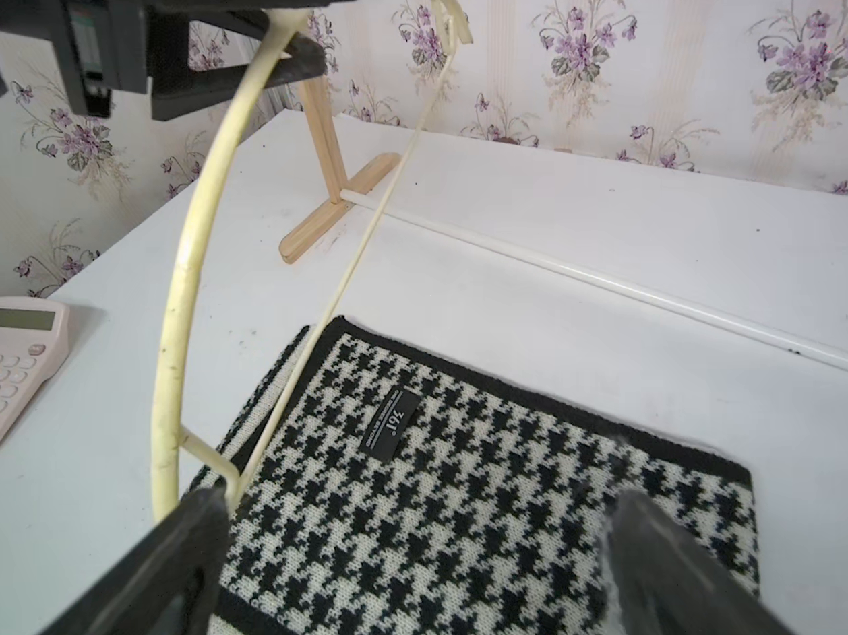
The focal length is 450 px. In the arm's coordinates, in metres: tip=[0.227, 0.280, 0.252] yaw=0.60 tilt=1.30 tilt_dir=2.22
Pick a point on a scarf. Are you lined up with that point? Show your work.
Scarf: pixel (493, 448)
Going straight down, the gripper lands: below the picture
Offset right in the picture ≈ 0.025 m
Offset up in the picture ≈ 0.121 m
Picture right, in the arm's axes = (cos(yaw), sin(yaw)) = (cos(0.60), sin(0.60)) = (0.825, 0.565)
Picture up, in the arm's axes = (-sin(yaw), cos(yaw)) = (-0.565, 0.825)
Move = offset right × picture right + offset up × picture up = 0.025 × (0.825, 0.565) + 0.121 × (-0.565, 0.825) = (-0.048, 0.114) m
Goal = tip + move = (0.227, 0.280) + (-0.048, 0.114) = (0.179, 0.394) m
Distance to move = √((-0.048)² + 0.114²) = 0.124 m
Lined up (within 0.02 m)? 0.124 ≥ 0.02, so no
